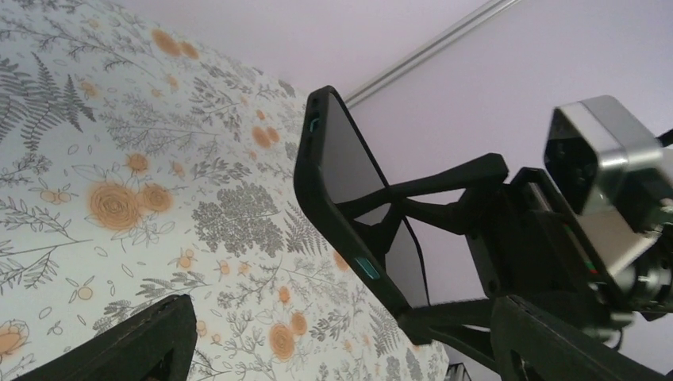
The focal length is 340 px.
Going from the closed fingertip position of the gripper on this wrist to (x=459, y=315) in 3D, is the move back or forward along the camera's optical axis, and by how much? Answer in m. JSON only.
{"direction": "forward", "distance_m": 0.064}

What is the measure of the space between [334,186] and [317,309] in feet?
1.228

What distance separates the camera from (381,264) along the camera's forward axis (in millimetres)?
147

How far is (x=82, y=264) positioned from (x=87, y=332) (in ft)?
0.161

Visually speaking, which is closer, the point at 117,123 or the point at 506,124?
the point at 117,123

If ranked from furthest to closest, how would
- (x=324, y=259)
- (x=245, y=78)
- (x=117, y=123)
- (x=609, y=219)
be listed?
1. (x=245, y=78)
2. (x=324, y=259)
3. (x=117, y=123)
4. (x=609, y=219)

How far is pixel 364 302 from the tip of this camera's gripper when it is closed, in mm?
511

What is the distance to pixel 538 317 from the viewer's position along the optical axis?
7.5 centimetres

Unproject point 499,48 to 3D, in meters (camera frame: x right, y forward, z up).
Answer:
(0.375, 0.791, 0.326)

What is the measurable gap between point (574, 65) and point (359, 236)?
83.1cm

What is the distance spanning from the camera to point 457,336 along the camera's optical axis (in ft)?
0.564

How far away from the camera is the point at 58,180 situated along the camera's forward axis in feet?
0.864

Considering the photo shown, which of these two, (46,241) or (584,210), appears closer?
(584,210)

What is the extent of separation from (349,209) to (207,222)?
280mm

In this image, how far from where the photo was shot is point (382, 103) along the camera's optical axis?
907 millimetres

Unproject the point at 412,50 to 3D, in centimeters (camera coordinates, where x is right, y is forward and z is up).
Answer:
(18.3, 84.5, 34.3)

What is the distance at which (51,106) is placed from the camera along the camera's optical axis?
0.285m

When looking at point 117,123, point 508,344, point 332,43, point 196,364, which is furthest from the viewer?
point 332,43

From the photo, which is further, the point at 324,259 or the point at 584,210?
the point at 324,259

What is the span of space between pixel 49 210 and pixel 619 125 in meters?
0.349

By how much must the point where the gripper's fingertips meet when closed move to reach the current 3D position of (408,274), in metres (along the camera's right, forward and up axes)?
(0.037, 0.092, -0.012)

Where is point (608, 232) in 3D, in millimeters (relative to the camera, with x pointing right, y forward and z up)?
(130, 163, -20)

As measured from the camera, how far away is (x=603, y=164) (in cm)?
13.8

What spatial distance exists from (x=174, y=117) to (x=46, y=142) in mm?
148

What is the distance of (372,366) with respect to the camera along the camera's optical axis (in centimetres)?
51.3

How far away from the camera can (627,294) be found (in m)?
0.181

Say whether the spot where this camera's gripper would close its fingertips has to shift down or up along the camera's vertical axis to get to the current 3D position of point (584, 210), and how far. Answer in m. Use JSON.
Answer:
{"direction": "up", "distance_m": 0.025}
